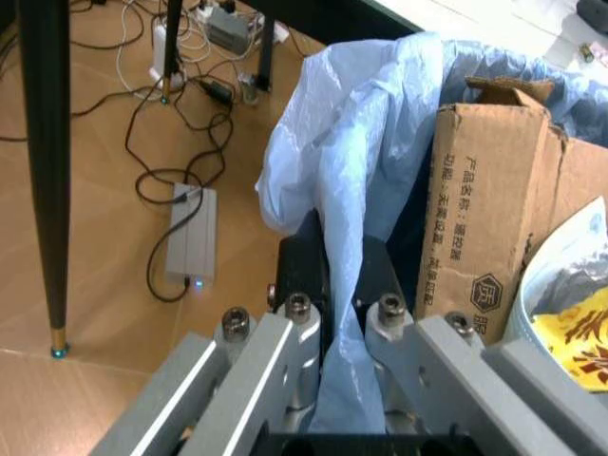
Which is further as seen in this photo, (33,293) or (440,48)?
(33,293)

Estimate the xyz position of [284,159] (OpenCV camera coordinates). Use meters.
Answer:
(-0.007, -0.025, 0.148)

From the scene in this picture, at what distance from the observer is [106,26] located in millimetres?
1233

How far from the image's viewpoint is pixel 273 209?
14.7 cm

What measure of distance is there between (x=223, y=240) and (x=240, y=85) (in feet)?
2.047

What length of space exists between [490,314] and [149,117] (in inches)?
47.17

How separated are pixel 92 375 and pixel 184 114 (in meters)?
0.747

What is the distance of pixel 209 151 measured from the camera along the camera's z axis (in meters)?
1.122

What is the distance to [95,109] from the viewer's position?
1027mm

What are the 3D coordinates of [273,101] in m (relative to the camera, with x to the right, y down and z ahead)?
(-0.121, -0.438, 1.393)

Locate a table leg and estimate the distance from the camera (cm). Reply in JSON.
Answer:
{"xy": [43, 171], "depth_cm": 42.4}

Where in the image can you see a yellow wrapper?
(575, 342)

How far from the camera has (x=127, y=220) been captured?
89.1 cm

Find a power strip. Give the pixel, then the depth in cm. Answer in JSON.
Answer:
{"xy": [190, 237], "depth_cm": 91.1}

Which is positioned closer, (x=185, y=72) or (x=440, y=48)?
(x=440, y=48)

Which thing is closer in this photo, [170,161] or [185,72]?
[170,161]

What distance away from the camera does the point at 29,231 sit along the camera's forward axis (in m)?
0.784

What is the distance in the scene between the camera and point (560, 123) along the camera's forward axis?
0.516 feet

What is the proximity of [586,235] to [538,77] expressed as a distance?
0.061 metres

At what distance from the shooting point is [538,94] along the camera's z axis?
0.139m

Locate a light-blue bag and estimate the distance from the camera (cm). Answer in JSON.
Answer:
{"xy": [351, 142], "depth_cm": 10.5}
